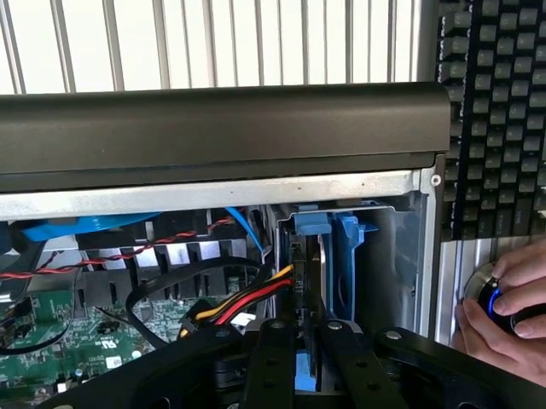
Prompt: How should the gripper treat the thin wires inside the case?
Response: Move them aside gently without pulling or pinching, so they don't come loose or get damaged.

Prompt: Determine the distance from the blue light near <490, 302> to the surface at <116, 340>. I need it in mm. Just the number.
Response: 374

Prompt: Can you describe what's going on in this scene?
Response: An open computer case shows its internal wiring and parts, with a black gripper reaching in from the bottom of the view. A keyboard is at the upper right, and below it a person's hand is on a round dark device.

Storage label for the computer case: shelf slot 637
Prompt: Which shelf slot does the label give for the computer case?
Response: The label gives shelf slot 637 for the computer case.

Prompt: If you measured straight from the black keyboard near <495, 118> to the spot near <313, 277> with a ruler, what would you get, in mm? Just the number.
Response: 240

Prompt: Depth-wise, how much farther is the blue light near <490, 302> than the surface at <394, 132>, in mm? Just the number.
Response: 201

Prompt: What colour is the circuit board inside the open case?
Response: The circuit board is green.

